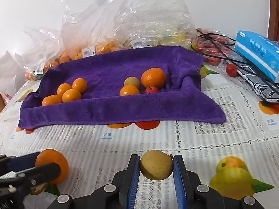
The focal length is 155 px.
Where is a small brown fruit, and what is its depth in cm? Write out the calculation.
Pixel: (156, 166)
Opposite edges: (156, 149), (156, 180)
Span in pixels = 180 − 149 = 31 px
Physical span ≈ 2.3 cm
Depth = focal length × physical span / span in pixels = 155 × 2.3 / 31 = 11.5 cm
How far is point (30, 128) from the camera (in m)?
0.233
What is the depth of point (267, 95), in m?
0.208
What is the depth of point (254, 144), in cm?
17.1
